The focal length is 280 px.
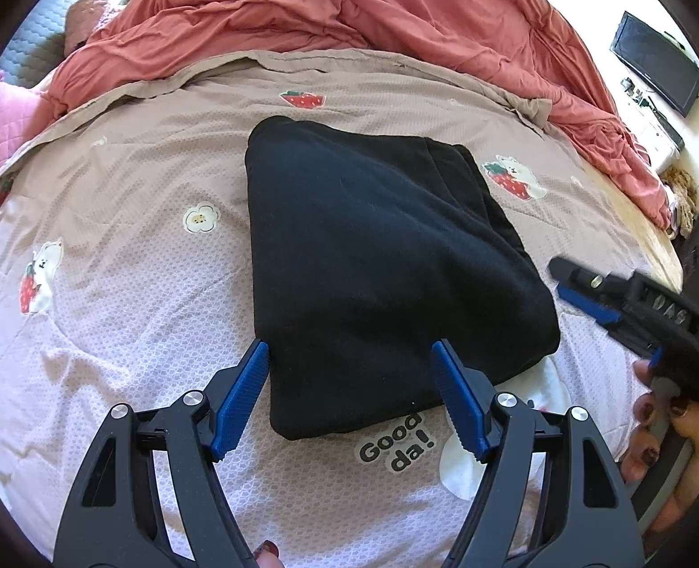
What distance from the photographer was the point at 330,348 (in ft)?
0.397

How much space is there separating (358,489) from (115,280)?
0.747 feet

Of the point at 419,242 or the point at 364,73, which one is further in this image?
the point at 364,73

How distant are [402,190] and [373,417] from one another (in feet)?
0.432

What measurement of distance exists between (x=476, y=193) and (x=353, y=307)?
0.479ft

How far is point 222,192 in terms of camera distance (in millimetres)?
213

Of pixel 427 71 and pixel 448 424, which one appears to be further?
pixel 427 71

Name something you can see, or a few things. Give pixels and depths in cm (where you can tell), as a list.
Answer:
- black garment [371, 260]: 13.3 cm
- rumpled coral duvet [349, 22]
- dark monitor [657, 63]
- pink printed bedspread [126, 260]: 17.0 cm

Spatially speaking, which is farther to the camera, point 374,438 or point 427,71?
point 427,71

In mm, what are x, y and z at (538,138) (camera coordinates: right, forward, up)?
(394, 413, 300)

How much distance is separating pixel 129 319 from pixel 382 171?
0.680 ft

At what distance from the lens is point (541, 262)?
0.232 meters

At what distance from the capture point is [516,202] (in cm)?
26.9

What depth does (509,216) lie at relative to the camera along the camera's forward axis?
0.842 feet

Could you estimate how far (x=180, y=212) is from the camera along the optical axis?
19.8 cm

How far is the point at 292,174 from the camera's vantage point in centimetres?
16.0

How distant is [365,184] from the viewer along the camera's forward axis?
160mm

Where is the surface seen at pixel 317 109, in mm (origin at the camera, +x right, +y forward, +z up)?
(-40, 288, 215)
